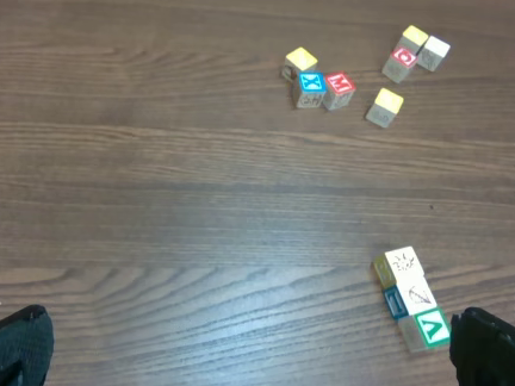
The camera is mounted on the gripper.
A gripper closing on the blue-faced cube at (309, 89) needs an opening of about 40 mm.
